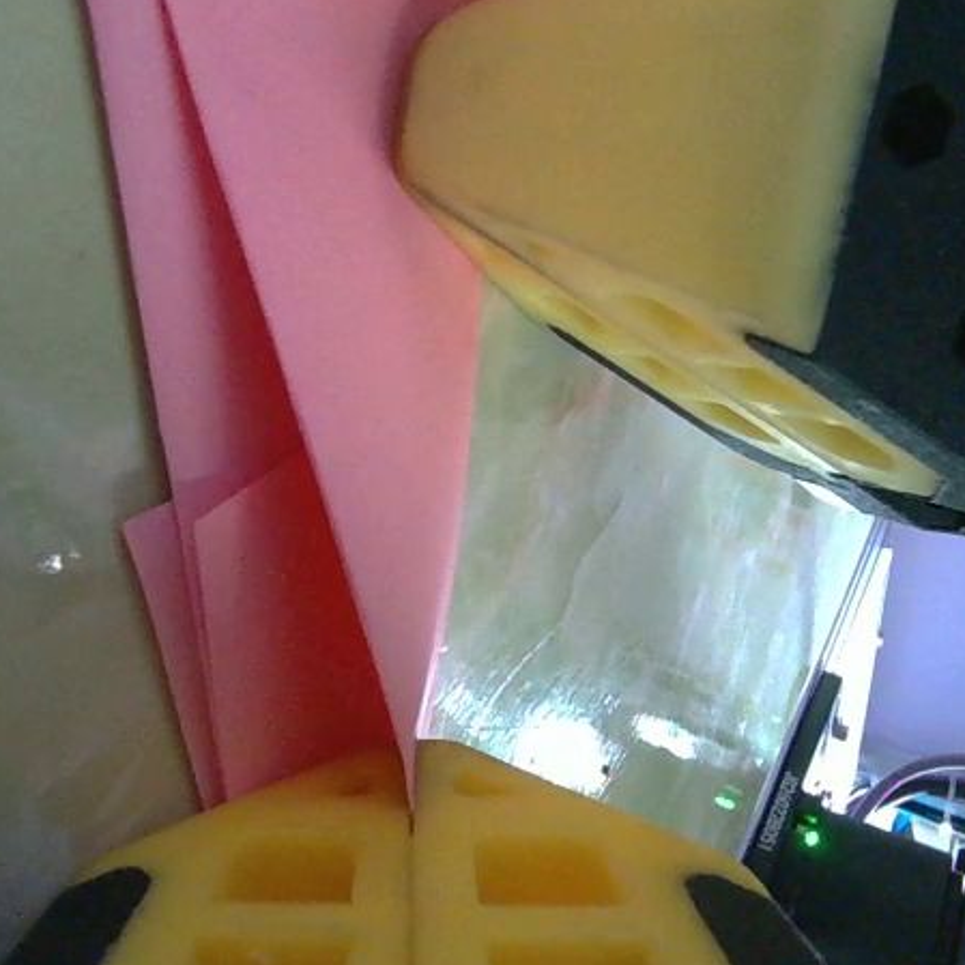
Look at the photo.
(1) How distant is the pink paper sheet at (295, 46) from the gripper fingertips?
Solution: 70 millimeters
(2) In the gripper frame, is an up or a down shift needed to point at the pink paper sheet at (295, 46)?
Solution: up
